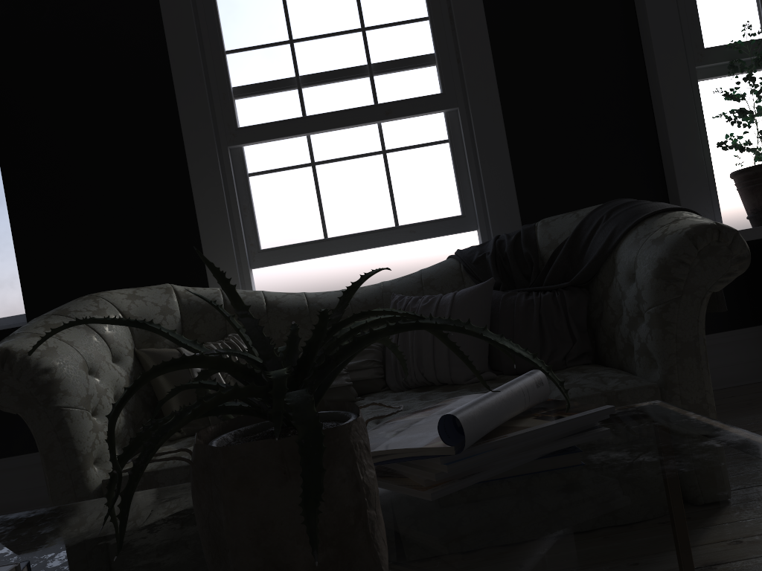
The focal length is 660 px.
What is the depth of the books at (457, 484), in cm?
108.5
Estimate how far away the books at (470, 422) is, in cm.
107.6
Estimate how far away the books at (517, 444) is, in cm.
108.6
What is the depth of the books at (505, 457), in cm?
109.5
